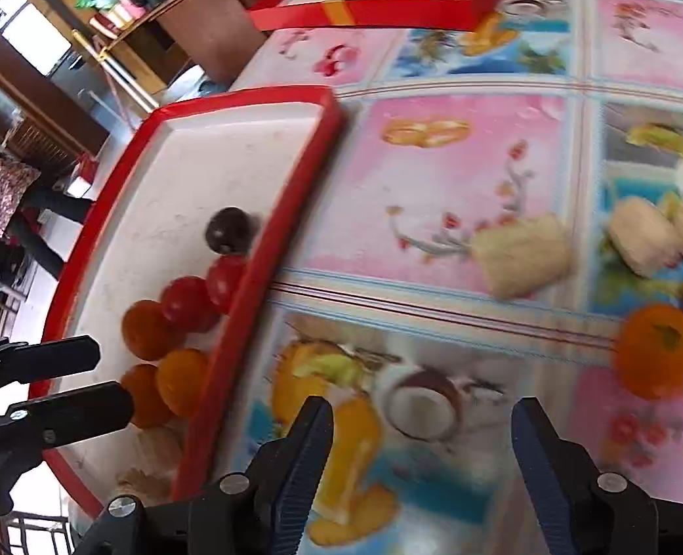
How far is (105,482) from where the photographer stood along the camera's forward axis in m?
0.217

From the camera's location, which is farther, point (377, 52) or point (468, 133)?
point (377, 52)

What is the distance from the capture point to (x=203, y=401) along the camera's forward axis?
7.00 inches

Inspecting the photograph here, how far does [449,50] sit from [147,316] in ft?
0.853

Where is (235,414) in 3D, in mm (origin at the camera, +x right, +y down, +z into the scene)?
(-58, 71, 201)

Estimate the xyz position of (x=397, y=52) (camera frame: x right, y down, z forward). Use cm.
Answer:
(3.5, -17.2, 27.2)

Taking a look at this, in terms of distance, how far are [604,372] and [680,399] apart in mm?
35

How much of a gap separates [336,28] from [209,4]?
1.199m

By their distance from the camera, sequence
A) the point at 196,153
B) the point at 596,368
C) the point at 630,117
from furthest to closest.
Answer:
the point at 196,153 > the point at 630,117 > the point at 596,368

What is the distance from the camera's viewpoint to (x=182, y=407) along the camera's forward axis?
184mm

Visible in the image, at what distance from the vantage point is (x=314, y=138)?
22.1cm

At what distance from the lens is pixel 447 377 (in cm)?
15.8

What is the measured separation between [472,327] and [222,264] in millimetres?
130

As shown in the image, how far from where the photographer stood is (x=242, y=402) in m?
0.202

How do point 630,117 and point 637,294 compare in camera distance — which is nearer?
point 637,294

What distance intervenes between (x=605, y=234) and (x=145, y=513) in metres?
0.191

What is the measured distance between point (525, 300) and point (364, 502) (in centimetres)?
11.0

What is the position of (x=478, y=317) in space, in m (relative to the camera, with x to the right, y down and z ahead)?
(0.057, 0.017, 0.162)

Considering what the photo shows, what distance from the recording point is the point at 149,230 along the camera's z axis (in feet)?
0.954

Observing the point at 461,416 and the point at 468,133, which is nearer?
the point at 461,416

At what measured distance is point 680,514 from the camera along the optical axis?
5.0cm

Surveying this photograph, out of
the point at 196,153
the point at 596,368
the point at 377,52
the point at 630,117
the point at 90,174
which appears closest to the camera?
the point at 596,368

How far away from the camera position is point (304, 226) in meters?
0.232
